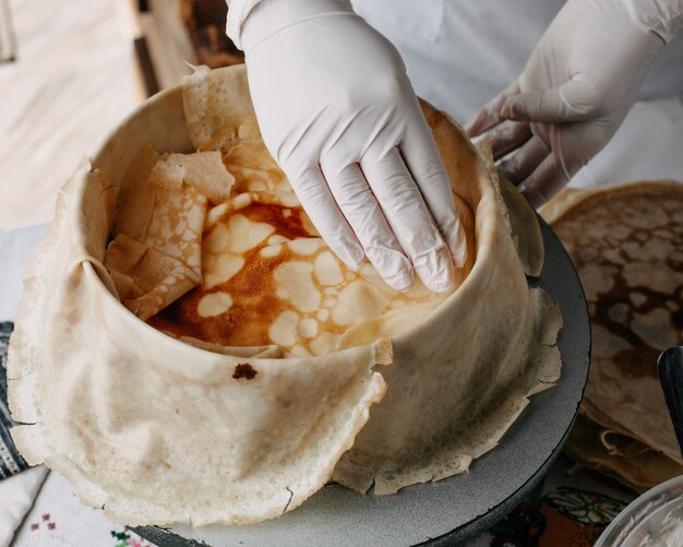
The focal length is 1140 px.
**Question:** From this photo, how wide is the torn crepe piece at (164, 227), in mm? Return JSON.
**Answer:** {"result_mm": 55}

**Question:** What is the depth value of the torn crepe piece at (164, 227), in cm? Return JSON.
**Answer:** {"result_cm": 72.1}

